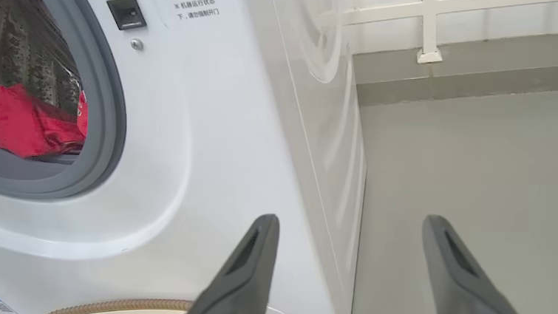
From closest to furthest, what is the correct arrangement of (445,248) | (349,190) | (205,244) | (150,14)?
(445,248) < (150,14) < (205,244) < (349,190)

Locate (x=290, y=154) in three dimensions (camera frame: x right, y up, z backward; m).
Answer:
(0.010, 0.002, -0.311)

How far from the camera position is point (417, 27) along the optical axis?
1.188 m

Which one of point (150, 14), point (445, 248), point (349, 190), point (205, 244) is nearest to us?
point (445, 248)

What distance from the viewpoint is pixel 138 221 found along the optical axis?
1.400 ft

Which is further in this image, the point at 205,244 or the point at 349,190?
the point at 349,190

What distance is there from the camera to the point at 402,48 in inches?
49.20

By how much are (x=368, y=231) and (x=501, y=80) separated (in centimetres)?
66.4

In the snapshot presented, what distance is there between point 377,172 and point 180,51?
2.118ft

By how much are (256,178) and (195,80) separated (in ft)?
0.314

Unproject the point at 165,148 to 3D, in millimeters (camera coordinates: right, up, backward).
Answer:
(-104, 6, -358)

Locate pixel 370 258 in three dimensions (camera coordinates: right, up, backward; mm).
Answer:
(164, -183, -623)

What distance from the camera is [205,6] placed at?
0.255 m

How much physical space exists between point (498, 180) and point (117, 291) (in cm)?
71.7

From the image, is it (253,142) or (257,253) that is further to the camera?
(253,142)

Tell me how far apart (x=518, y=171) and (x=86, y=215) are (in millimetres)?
774

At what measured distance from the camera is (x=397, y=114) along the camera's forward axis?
104.9 cm

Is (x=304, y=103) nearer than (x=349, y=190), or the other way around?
(x=304, y=103)

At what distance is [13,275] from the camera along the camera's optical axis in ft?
1.764

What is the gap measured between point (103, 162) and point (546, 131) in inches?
36.11

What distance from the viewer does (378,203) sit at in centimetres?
74.3

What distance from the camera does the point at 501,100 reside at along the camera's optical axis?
0.976 m

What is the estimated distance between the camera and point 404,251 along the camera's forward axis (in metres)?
0.614
